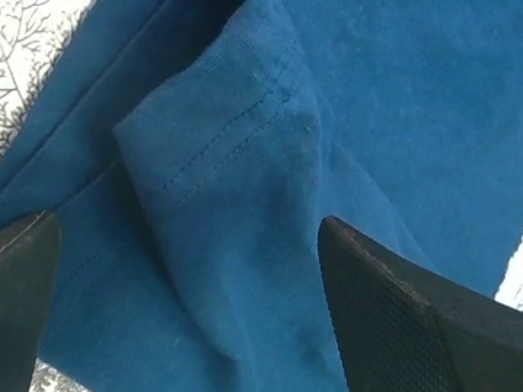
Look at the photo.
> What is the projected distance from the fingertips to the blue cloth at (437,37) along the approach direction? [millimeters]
97
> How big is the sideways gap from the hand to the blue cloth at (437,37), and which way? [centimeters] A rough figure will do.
right 10
